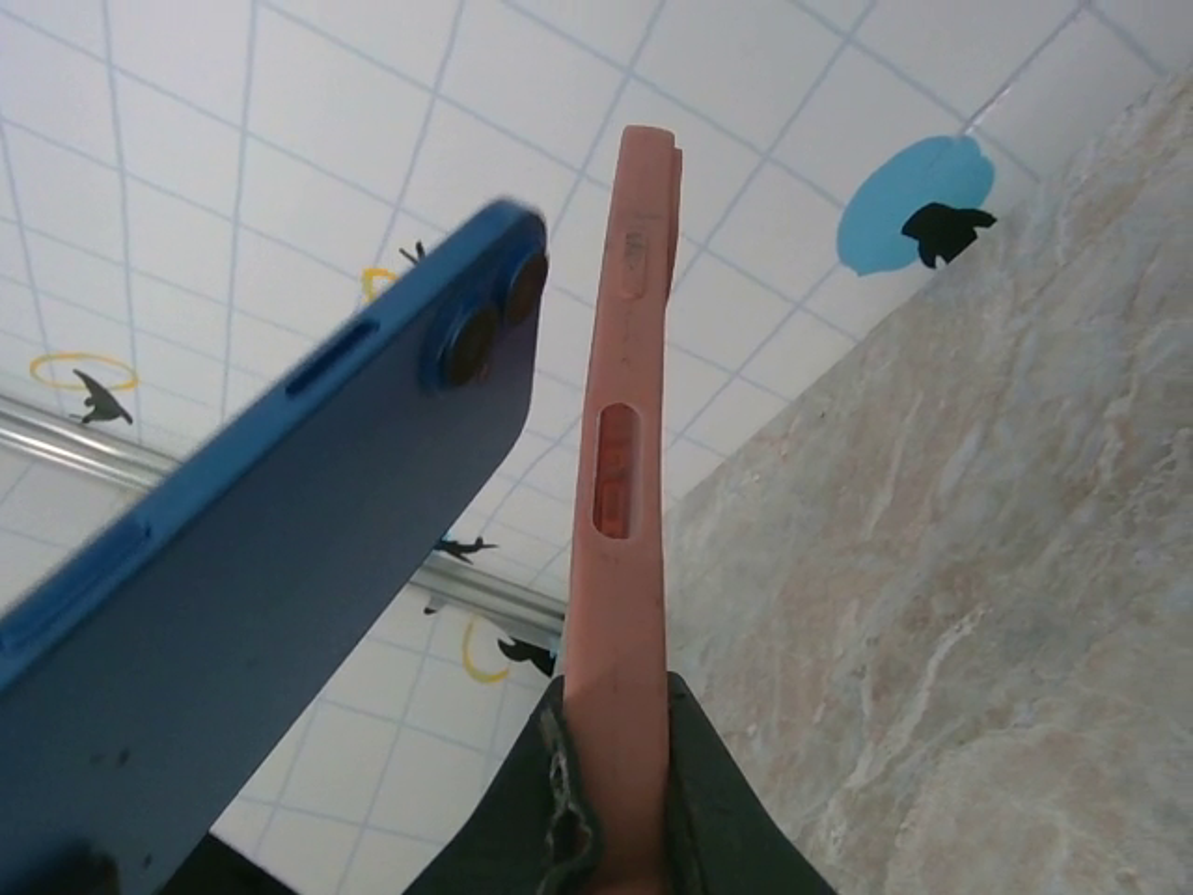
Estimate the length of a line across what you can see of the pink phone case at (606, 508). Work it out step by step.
Real span ≈ 1.0 cm
Opposite edges: (577, 508), (660, 510)
Span in the image = √((660 − 577)² + (510 − 508)²) = 83 px
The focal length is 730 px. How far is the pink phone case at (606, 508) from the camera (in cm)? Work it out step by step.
Depth = focal length × real span / span in the image = 730 × 1.0 / 83 = 8.8 cm
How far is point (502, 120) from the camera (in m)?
0.383
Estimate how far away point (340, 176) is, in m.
0.428
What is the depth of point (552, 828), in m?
0.060
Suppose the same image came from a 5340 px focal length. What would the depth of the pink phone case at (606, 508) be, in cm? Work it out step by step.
Depth = focal length × real span / span in the image = 5340 × 1.0 / 83 = 64.3 cm
